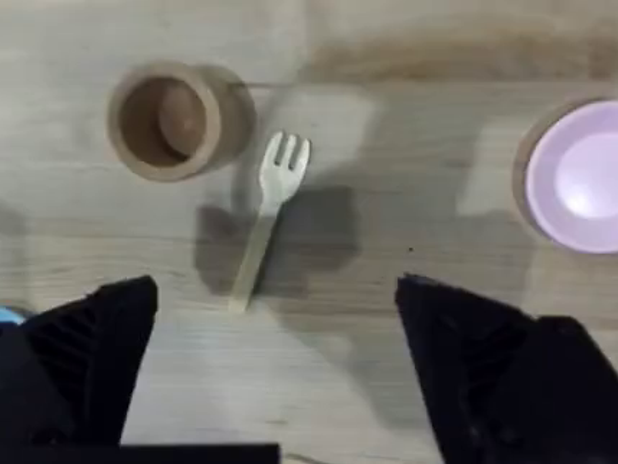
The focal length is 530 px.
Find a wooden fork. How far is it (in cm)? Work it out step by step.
Location: (268, 216)
Edges: (235, 310), (294, 134)
Apparent span = √((294 - 235)² + (310 - 134)²) = 186 px
Physical span ≈ 11.3 cm
Depth = focal length × physical span / apparent span = 530 × 11.3 / 186 = 32.2 cm
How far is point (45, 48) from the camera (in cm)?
31.5
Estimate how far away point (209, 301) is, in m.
0.332
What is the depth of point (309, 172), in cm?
30.7
